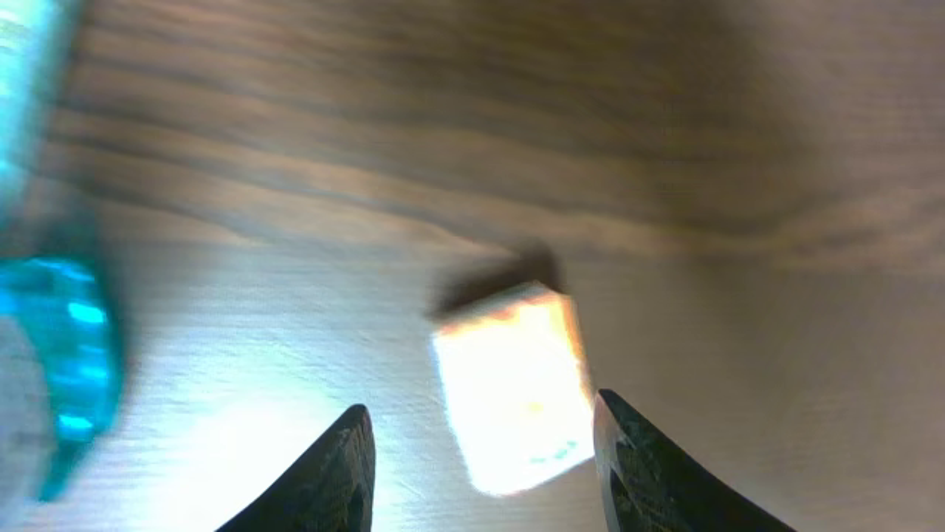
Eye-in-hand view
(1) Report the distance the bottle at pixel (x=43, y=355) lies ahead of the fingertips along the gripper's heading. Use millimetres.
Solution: 66
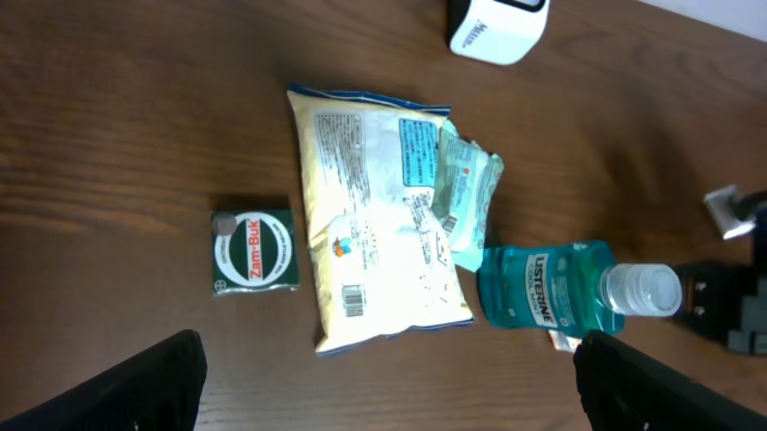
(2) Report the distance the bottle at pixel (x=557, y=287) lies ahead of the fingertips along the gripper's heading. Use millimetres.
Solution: 165
